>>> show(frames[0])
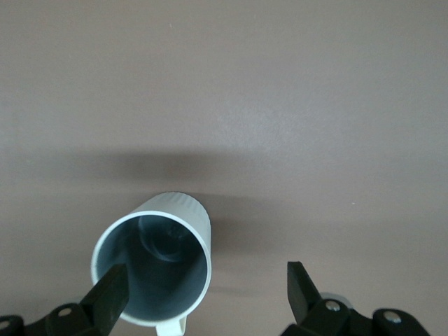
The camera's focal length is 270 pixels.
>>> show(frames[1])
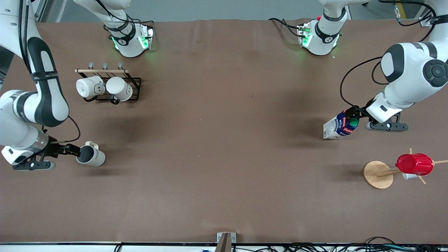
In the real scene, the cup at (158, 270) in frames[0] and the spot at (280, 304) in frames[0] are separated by 13.4 cm, point to point.
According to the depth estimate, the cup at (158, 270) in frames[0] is 26.1 cm from the camera.
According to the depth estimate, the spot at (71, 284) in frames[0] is 28.3 cm from the camera.
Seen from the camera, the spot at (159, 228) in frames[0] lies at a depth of 27.9 cm.
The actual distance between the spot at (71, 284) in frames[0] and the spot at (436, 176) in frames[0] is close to 39.7 cm.
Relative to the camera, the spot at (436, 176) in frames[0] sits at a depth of 27.7 cm.
